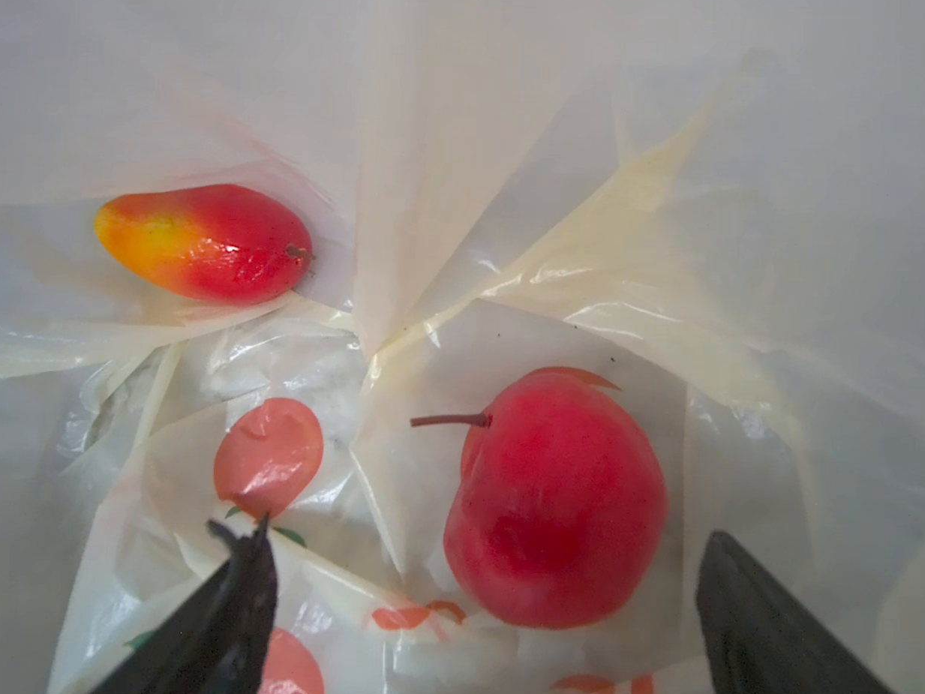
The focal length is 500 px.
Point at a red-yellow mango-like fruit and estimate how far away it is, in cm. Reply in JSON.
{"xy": [205, 244], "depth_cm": 18.3}
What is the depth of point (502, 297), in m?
0.206
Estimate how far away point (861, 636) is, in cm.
14.3
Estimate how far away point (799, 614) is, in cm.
7.3
